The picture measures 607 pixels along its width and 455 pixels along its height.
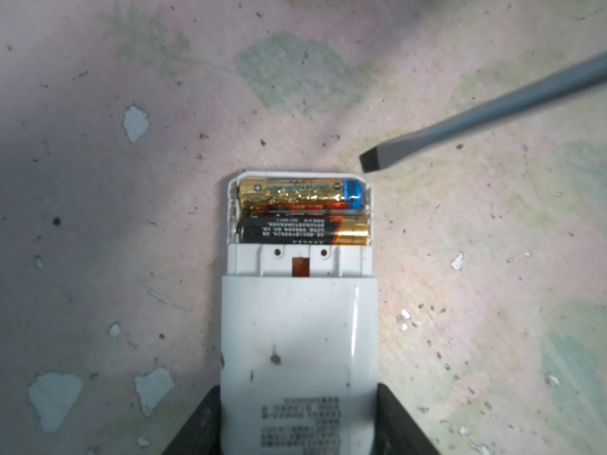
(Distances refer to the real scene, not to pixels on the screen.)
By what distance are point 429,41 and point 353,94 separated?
0.039 metres

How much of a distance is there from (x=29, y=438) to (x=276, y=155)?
135mm

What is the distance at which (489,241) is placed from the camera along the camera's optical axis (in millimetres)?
109

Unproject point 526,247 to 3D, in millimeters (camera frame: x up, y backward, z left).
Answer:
(-8, -110, -94)

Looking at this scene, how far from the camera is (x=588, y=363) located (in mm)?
109

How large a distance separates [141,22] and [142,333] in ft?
0.365

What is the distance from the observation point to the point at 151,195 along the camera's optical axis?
3.83 inches

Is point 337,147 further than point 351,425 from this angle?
Yes

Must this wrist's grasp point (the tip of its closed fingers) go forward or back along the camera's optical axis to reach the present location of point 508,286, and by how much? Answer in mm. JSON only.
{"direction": "forward", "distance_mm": 19}

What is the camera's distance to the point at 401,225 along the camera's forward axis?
10.6 cm

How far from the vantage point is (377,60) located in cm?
11.1

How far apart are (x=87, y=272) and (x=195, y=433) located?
69mm

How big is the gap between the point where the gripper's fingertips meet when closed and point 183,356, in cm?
4.5

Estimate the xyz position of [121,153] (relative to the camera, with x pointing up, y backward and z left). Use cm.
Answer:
(2.6, -9.8, 7.0)

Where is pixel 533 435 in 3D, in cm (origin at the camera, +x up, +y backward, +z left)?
(-8.2, -10.4, -9.7)

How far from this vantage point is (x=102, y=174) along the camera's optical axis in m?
0.096

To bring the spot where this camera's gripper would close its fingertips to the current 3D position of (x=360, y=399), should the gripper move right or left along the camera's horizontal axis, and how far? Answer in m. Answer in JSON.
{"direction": "right", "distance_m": 0.022}

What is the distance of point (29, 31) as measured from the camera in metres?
0.099

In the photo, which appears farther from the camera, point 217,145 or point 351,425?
point 217,145

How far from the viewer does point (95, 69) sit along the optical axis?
0.327ft

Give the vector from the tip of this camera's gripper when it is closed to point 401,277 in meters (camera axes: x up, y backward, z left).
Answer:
(0.039, -0.014, -0.043)

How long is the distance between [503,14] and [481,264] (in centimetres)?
10.0

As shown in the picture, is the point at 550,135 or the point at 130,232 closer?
the point at 130,232

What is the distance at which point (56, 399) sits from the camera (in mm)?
88

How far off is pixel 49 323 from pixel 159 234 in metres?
0.050
